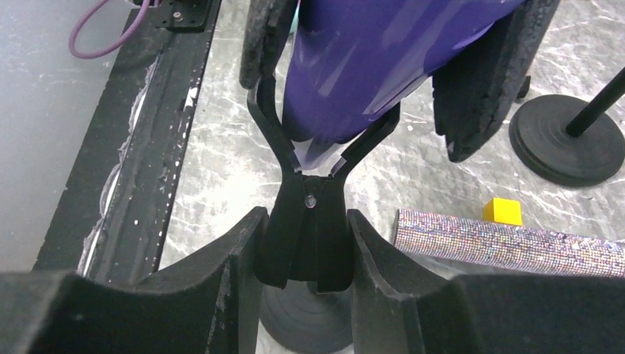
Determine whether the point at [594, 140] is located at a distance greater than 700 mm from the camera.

No

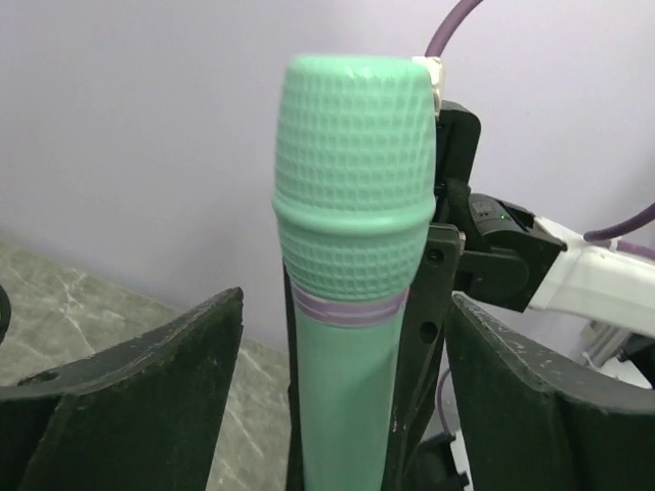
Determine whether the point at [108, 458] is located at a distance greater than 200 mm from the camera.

No

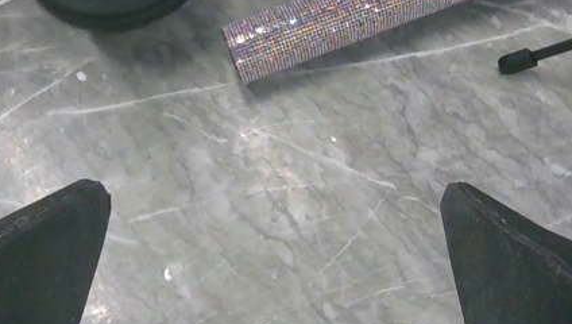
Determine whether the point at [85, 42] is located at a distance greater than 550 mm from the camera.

No

